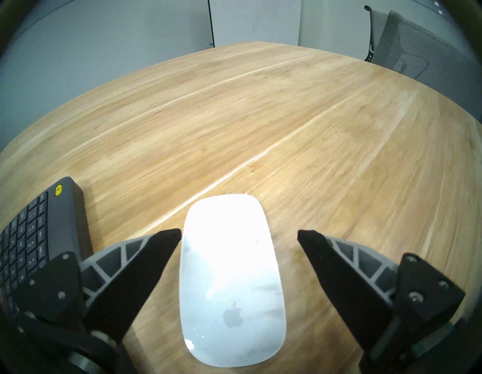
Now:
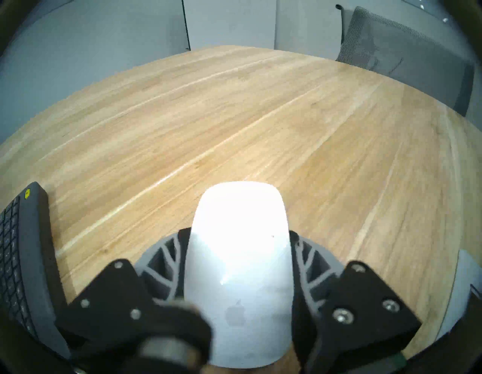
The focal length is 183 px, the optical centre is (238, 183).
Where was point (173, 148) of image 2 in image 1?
[222, 149]
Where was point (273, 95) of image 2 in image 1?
[319, 96]
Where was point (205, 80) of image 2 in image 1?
[243, 77]
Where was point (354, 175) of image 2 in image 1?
[413, 188]
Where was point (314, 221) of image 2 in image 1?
[384, 236]
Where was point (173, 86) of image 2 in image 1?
[209, 82]
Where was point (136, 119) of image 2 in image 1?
[175, 115]
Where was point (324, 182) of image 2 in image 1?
[388, 194]
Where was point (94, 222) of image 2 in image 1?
[141, 227]
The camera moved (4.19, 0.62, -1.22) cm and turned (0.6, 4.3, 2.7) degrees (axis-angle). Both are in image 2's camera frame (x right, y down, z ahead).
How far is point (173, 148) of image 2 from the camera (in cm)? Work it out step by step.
Same point in image 1: (222, 149)
Lens distortion: small
With the camera's turn undone = (222, 149) rotated by (-0.6, -4.3, -2.7) degrees = (207, 152)
Disparity in x = 207 - 173 = 34 px
Pixels from centre = 207 - 238 = -31 px
Depth = (focal length * move right - pixels from centre * move ahead) / disparity = (183 * 4.19 - (-31) * (-1.22)) / 34 = (766.77 - 37.82) / 34 = 728.95 / 34 = 21.4 cm
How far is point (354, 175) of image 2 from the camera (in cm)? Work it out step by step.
Same point in image 1: (413, 188)
Lens distortion: too large to triangulate
Depth: about 17.6 cm
